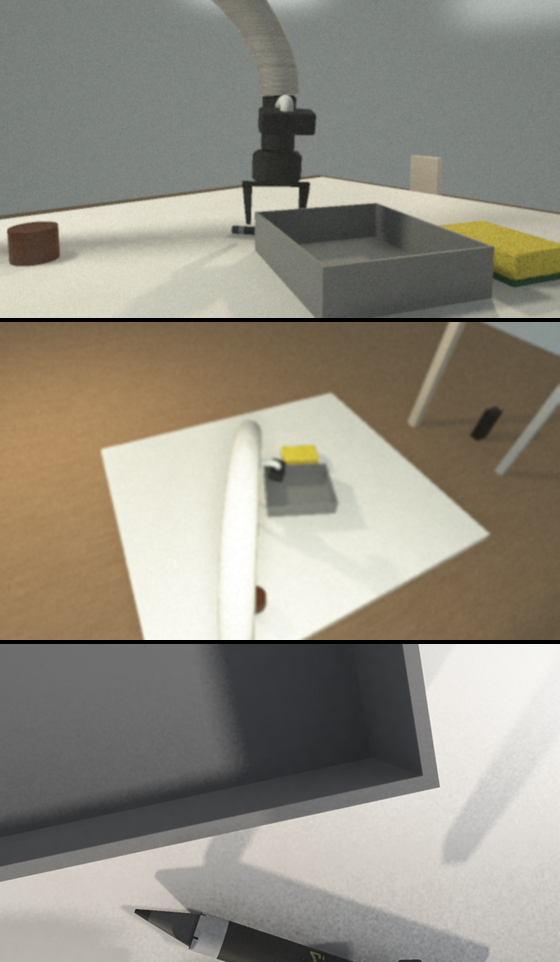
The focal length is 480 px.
Let me know the depth of the surface at <80, 919>.
A. 27 cm B. 14 cm
B

What depth does the camera see the surface at <551, 911> at?
A. 7 cm B. 3 cm C. 14 cm
C

If I'm looking through this camera, how far away is the pen at pixel <231, 938>?
A. 28 cm B. 6 cm C. 13 cm
C

Need depth of the surface at <254, 649> from the camera.
A. 12 cm B. 45 cm C. 24 cm D. 7 cm
A

Can you tell how far the surface at <527, 656> is from the camera?
A. 13 cm B. 28 cm C. 62 cm D. 135 cm
A

What's the distance to the surface at <318, 861> from the camera position?
A. 30 cm B. 14 cm C. 20 cm D. 9 cm
B

